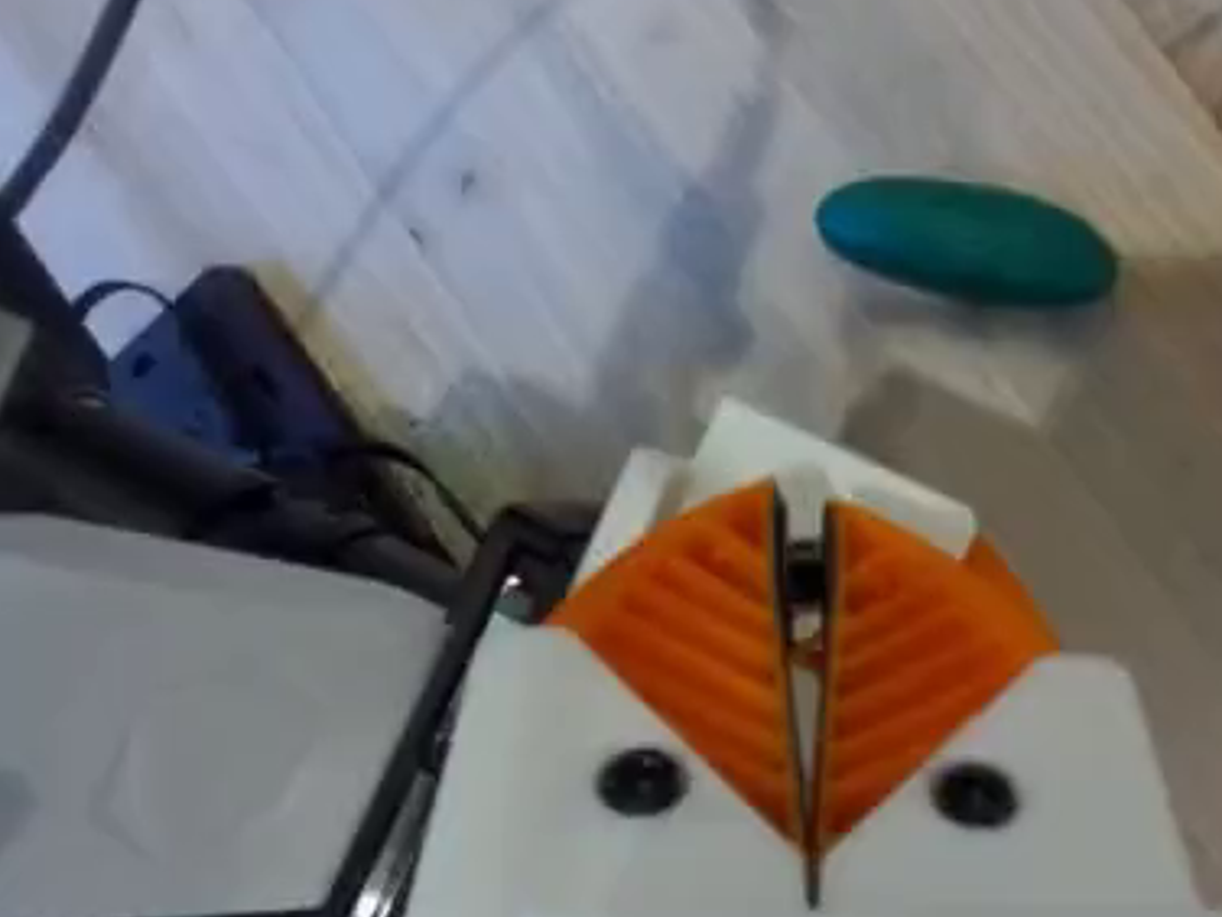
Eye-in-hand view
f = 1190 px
Operator: Before I do anything, I need to know how wide the vegetable is. Answer in a sentence.
Robot: The width of the vegetable is 3.4 centimeters.
Operator: How long do you think the vegetable is? Answer in a sentence.
Robot: Tip to tip, the vegetable measures about 9.0 centimeters.
